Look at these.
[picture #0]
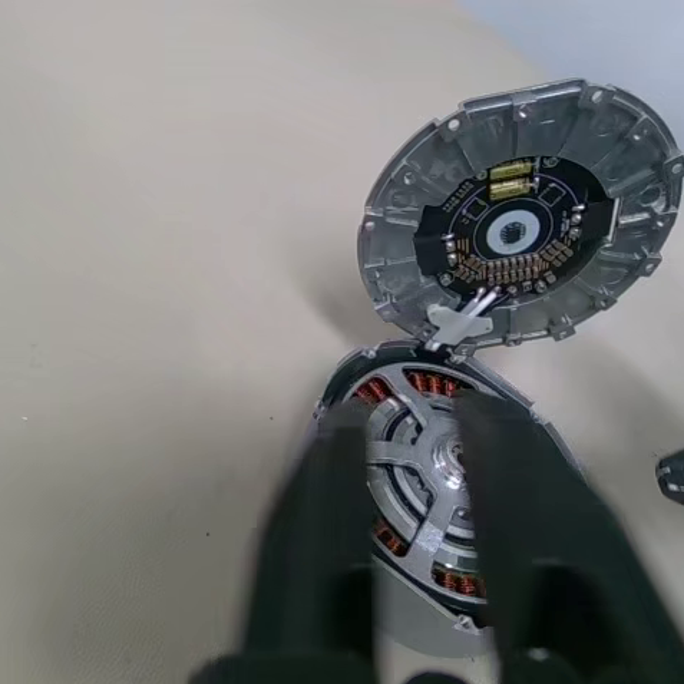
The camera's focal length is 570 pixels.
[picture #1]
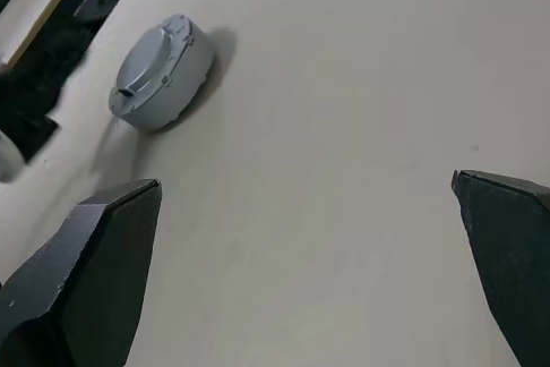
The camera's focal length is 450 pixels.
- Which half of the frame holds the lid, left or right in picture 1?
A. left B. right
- A
